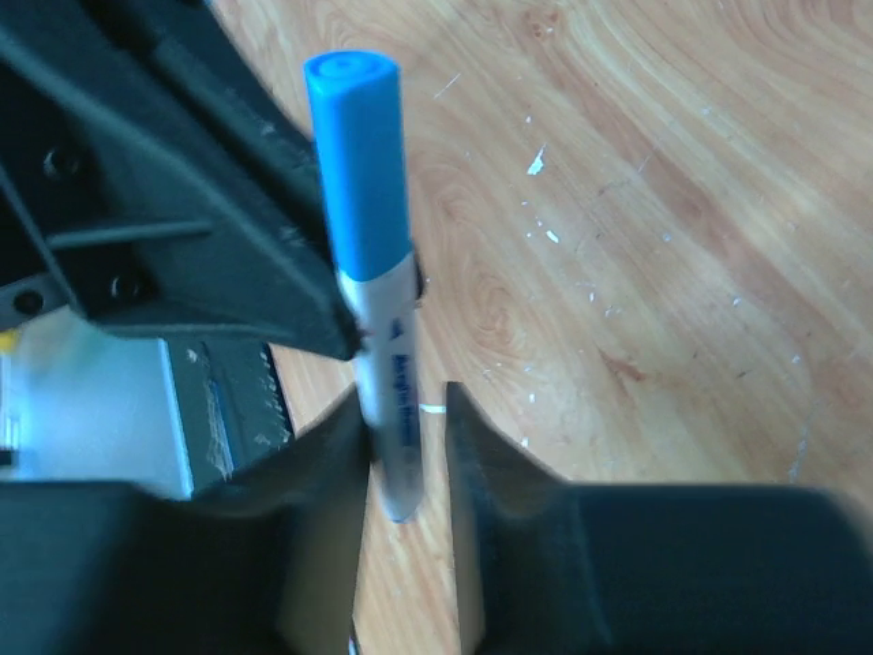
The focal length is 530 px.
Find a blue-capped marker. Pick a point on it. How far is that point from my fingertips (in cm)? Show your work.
Where the fingertips would meet: at (409, 394), depth ≈ 14.9 cm
Blue-capped marker: at (352, 85), depth ≈ 6.4 cm
Ahead = object depth - fingertip depth = 6.4 - 14.9 = -8.5 cm
Right of the fingertips ≈ -0.3 cm
Down from the fingertips ≈ -4.8 cm
Straight-line distance = sqrt(ahead^2 + right^2 + down^2) = sqrt((-8.5)^2 + (-0.3)^2 + (-4.8)^2) = 9.8 cm
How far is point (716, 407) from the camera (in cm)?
20.2
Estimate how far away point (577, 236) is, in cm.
25.2
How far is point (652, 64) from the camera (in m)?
0.245
